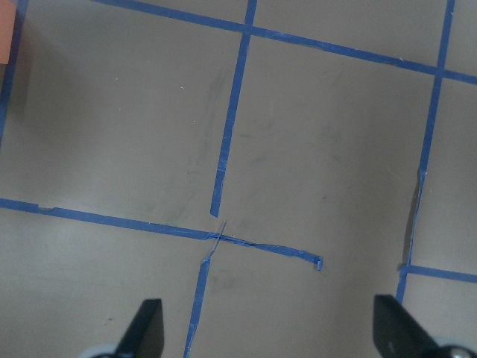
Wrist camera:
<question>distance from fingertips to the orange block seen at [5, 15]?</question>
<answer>39.4 centimeters.</answer>
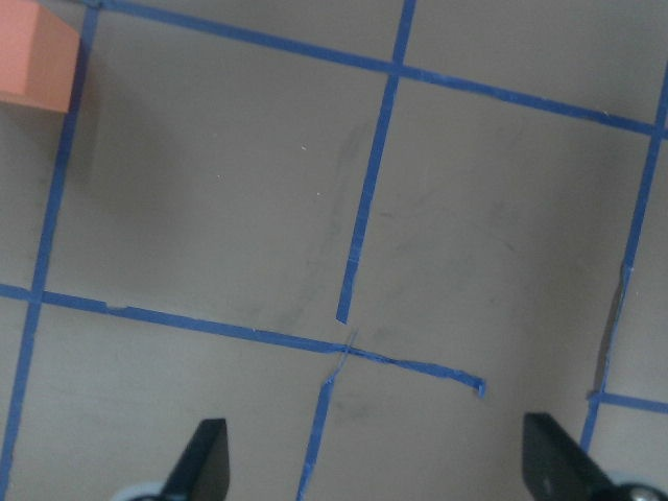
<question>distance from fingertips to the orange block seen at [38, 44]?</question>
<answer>33.5 centimeters.</answer>
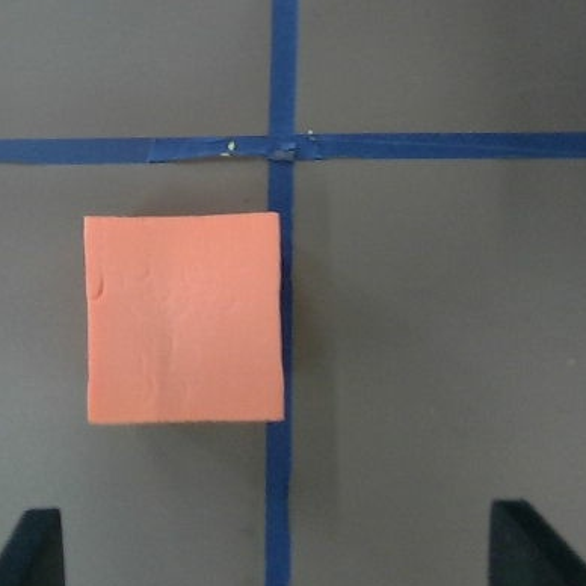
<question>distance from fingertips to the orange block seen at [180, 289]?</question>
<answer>8.0 centimeters.</answer>
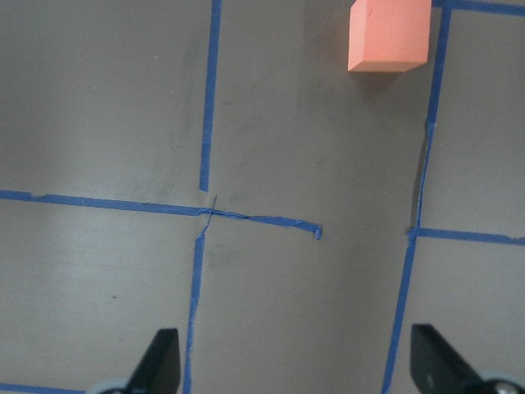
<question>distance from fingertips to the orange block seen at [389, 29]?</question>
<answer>29.2 centimeters.</answer>
